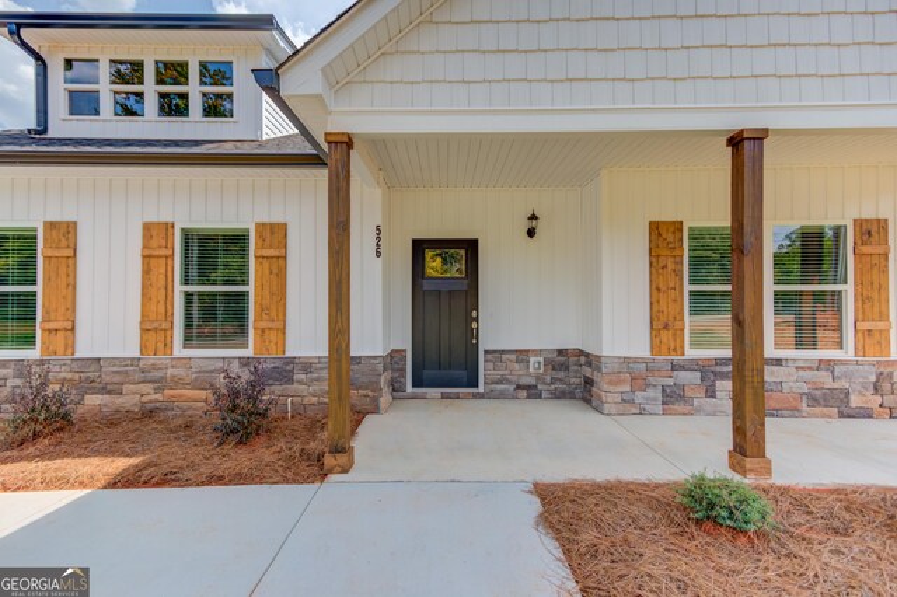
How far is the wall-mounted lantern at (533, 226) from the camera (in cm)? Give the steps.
Edges: (534, 209), (529, 238)
Real size ≈ 40.1 cm
Size in pixels = √((534 − 529)² + (238 − 209)²) = 29 px
Focal length ≈ 420 px
Distance = focal length × real size / size in pixels = 420 × 40.1 / 29 = 580.8 cm
